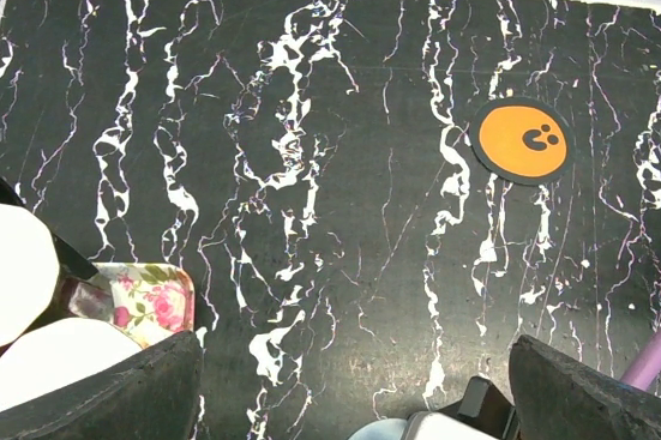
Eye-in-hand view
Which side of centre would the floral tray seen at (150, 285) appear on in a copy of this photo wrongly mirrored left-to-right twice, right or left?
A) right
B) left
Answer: B) left
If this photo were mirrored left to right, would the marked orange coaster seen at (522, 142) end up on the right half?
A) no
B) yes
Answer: A) no
